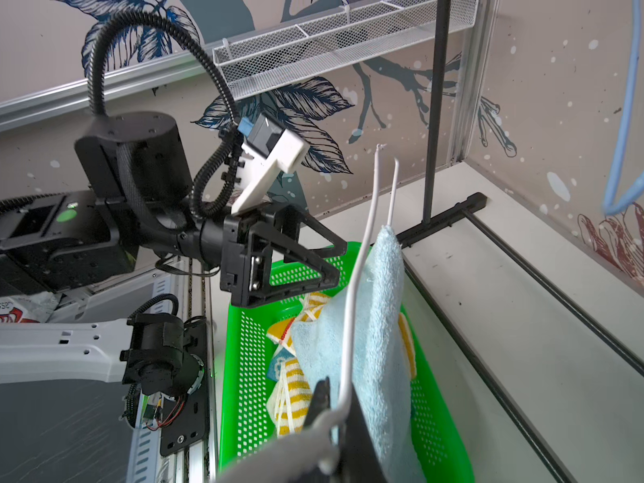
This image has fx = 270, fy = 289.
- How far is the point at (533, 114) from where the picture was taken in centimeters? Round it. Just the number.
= 54
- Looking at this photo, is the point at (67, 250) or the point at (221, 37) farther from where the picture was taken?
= point at (221, 37)
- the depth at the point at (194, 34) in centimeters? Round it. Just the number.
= 45
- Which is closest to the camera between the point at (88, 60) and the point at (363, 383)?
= point at (363, 383)
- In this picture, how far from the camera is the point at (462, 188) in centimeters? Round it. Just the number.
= 65
